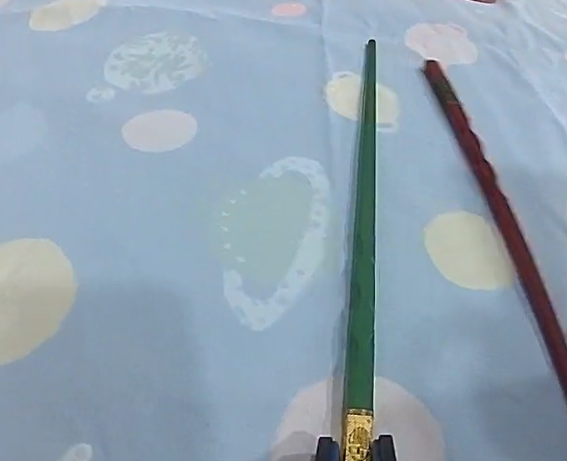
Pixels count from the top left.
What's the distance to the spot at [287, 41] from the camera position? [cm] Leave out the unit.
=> 25.4
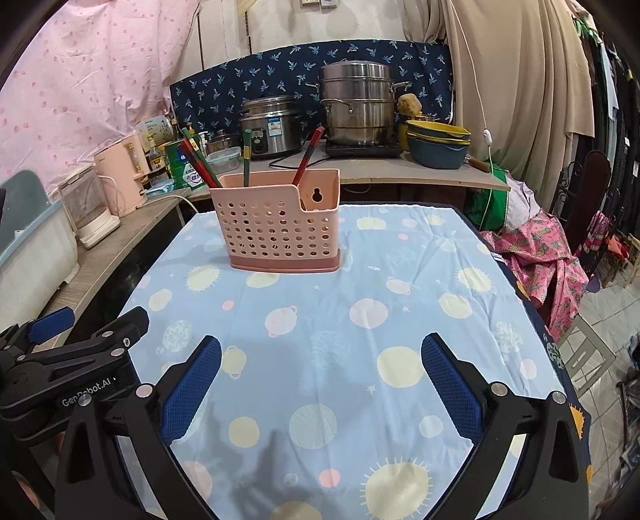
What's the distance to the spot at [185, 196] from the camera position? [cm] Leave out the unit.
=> 66.7
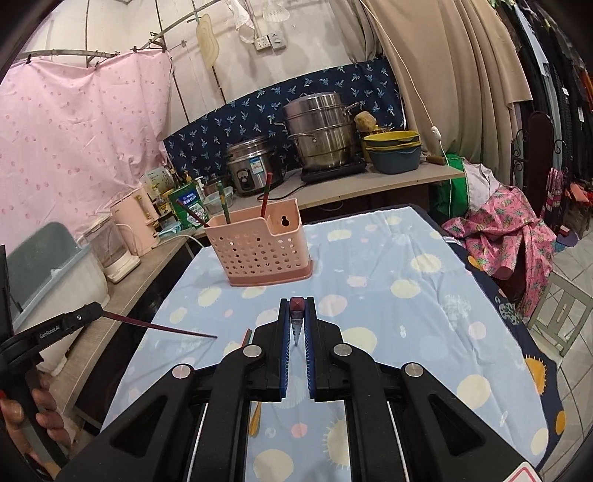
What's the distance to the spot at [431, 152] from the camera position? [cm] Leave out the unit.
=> 100.5
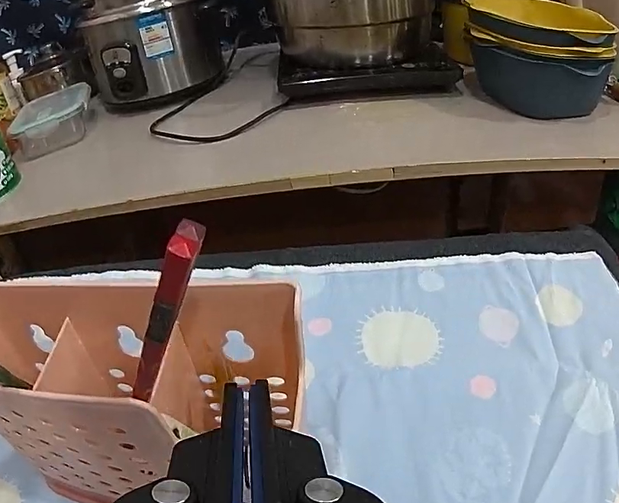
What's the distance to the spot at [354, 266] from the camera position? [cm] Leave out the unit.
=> 42.7
